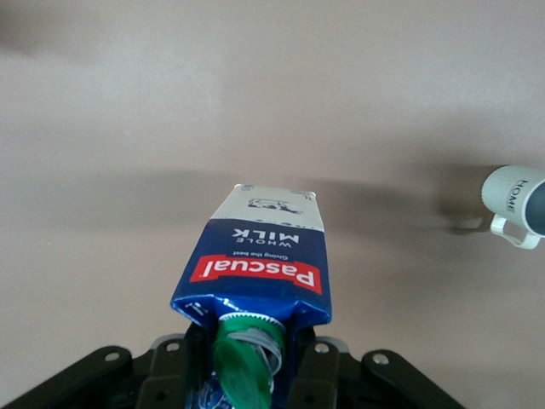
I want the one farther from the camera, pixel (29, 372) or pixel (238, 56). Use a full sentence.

Of pixel (29, 372) and pixel (238, 56), the one farther from the camera is pixel (29, 372).

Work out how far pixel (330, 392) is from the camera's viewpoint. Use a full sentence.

From where the picture was taken, pixel (330, 392) is about 8.7 cm away.

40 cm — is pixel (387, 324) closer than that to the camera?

No

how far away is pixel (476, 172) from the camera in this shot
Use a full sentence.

Along the camera's viewing axis, pixel (476, 172) is 49.6 cm out.

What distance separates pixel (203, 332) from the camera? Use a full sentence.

Measured from the camera, pixel (203, 332) is 13.2 cm away.

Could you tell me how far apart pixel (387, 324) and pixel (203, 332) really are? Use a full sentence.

distance from pixel (387, 324) to pixel (203, 332) is roughly 52.2 cm

